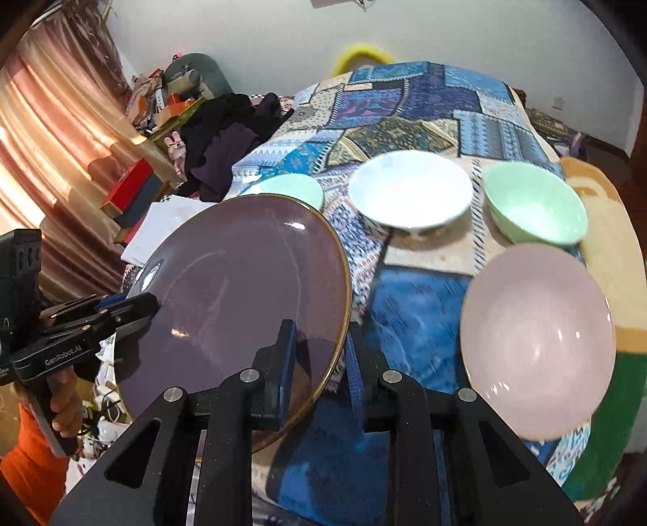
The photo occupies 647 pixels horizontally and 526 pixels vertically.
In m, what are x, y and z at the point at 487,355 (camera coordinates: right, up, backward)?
(0.132, -0.067, -0.153)

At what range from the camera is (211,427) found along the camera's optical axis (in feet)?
0.17

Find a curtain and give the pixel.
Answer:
(52,141)

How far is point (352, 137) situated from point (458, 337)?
0.40 m

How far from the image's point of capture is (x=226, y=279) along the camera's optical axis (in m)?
0.17

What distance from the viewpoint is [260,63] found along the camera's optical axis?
1.15m

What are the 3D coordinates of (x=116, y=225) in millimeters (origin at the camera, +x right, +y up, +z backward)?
(-1288, 275, -1206)

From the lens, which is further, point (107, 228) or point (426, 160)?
point (107, 228)

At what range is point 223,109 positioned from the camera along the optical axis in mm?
648

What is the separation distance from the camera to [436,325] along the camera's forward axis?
0.19 m

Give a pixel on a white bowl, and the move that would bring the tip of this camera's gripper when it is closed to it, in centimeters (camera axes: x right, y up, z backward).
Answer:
[408, 194], offset (11.7, 13.3, -16.9)

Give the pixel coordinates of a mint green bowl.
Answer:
(533, 206)

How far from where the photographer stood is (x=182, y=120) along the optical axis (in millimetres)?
1141

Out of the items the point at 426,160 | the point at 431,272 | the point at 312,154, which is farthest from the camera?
the point at 312,154

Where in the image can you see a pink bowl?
(533,348)

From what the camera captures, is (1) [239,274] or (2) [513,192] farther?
(2) [513,192]

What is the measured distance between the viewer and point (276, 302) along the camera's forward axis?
14.1 centimetres

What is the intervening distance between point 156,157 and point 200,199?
1141mm

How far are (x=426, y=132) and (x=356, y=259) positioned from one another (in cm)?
31.8

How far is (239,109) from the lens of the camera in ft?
2.20

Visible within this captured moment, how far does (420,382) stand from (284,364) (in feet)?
0.47
